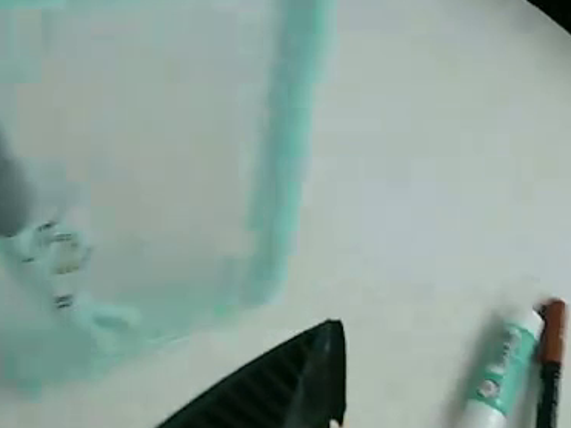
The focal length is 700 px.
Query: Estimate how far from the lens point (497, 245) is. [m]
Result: roughly 0.374 m
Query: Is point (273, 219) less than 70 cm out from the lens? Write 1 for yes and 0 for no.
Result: 1
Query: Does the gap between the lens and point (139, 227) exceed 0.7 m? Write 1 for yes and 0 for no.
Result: 0
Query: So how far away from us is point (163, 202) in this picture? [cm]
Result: roughly 37.3 cm
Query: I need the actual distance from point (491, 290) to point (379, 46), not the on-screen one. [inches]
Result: roughly 6.7 in
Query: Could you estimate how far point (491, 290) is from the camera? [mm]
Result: roughly 362 mm
